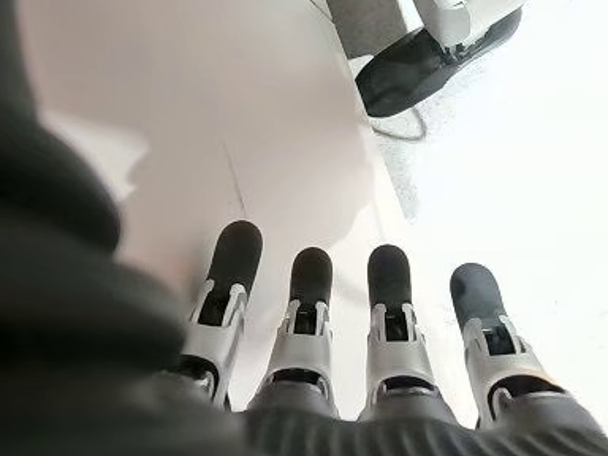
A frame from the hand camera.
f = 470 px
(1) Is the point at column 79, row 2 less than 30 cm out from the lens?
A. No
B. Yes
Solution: B
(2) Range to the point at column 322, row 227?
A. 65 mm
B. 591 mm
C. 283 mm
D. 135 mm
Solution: C
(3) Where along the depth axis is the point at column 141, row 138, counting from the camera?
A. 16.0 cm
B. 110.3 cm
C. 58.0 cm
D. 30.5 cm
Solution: A
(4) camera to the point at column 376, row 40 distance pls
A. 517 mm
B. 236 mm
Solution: A
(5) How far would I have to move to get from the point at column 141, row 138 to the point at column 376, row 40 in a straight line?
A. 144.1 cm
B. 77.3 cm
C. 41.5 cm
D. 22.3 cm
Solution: C
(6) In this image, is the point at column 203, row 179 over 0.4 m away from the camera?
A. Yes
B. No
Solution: B
